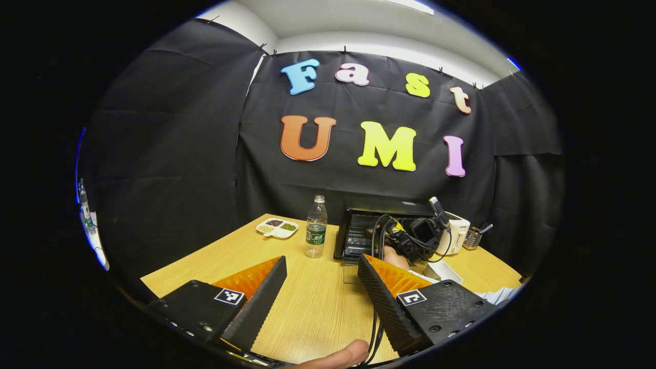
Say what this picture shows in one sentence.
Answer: A fisheye view shows a two-jawed gripper over a wooden table with a bottle and other items on it, in front of a black curtain with colourful letters.
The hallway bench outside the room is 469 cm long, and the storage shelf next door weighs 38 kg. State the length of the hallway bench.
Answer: The hallway bench is 469 cm long.
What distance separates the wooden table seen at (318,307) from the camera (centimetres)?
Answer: 24.7 centimeters
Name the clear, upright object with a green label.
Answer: It is a plastic bottle.
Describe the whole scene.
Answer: A wooden table holds a plastic bottle, a white divided dish and a cluster of dark equipment with cables, with part of a person's hand visible near the bottom. Behind it, black cloth hangs with large colourful letters spelling "Fast UMI". Two gripper jaws with orange inner surfaces reach in from the bottom of the view.
